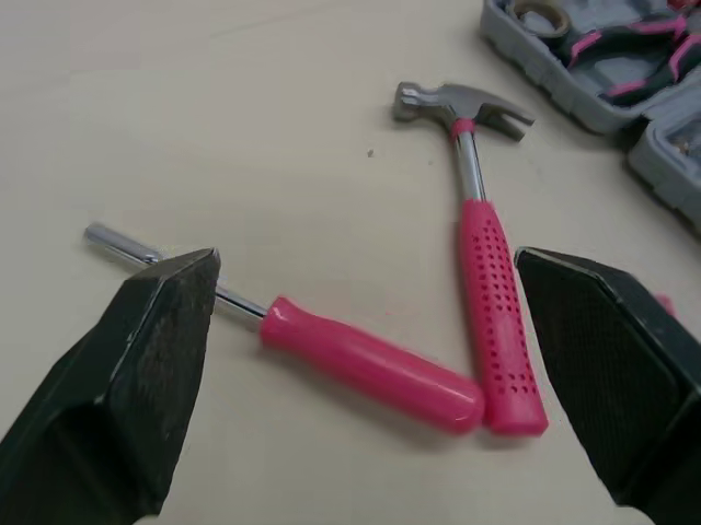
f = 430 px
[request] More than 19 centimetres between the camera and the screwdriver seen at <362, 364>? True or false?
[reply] False.
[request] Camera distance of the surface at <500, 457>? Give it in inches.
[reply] It's roughly 5.3 inches from the lens.
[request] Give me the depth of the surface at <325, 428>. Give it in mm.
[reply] Estimated at 138 millimetres.
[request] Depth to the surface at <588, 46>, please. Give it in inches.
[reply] I'd say 9.4 inches.
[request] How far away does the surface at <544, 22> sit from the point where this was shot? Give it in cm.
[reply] The depth is 25.2 centimetres.
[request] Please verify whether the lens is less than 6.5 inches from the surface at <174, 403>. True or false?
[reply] True.
